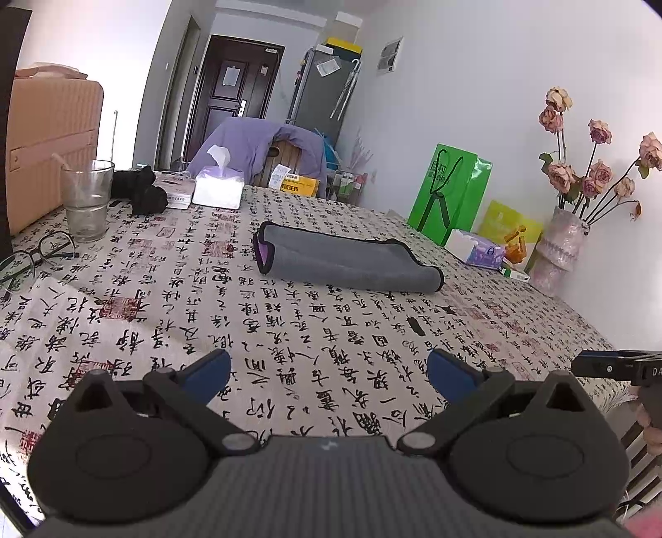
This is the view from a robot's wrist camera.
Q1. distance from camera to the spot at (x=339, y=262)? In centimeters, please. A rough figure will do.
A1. about 49 centimeters

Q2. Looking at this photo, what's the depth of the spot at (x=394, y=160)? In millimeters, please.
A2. about 1946 millimeters

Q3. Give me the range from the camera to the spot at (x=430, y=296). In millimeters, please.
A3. about 502 millimeters

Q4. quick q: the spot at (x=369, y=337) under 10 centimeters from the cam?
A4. no

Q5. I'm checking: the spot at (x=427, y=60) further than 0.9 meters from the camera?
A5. yes

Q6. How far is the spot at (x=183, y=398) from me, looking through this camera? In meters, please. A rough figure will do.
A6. about 0.07 meters

